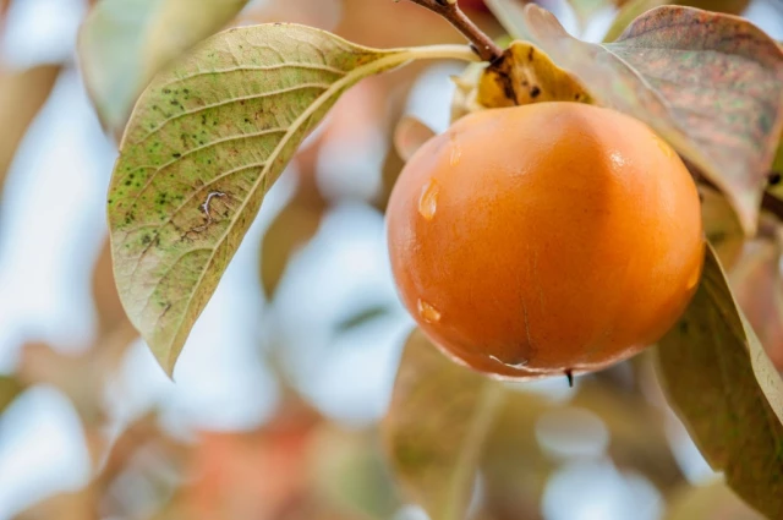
- How far away from the viewer does the curled dry leaf seen at column 218, row 159 sit?
- I'd say 12.3 inches.
- The orange persimmon seen at column 546, row 237 less wide than 2 inches? (Y/N)
- N
